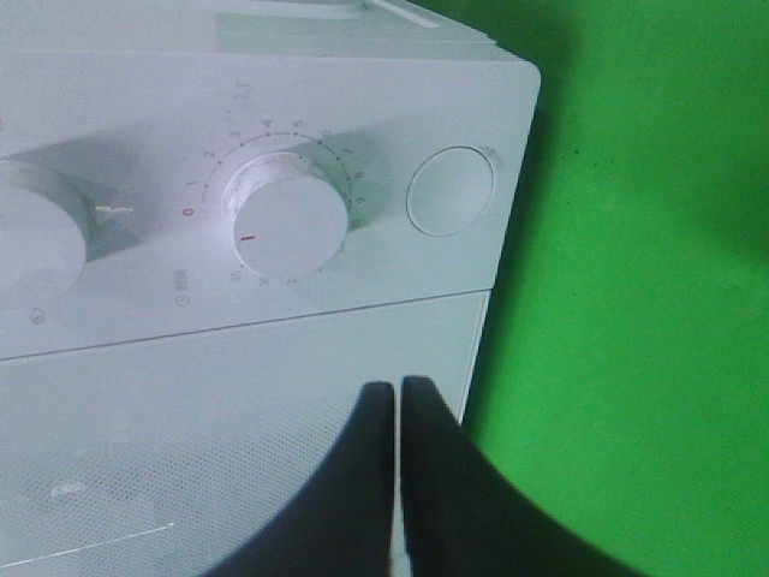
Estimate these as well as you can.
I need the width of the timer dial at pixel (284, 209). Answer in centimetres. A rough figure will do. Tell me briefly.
The timer dial at pixel (284, 209) is roughly 3 cm across.

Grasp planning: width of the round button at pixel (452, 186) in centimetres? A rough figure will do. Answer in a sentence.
Measured across, the round button at pixel (452, 186) comes to 3 cm.

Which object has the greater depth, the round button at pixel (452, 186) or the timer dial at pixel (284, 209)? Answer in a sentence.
Comparing how far the round button at pixel (452, 186) and the timer dial at pixel (284, 209) are from the camera, the farther is the round button.

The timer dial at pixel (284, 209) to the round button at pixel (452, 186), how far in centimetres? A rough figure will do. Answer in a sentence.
The distance of the timer dial at pixel (284, 209) from the round button at pixel (452, 186) is about 6 cm.

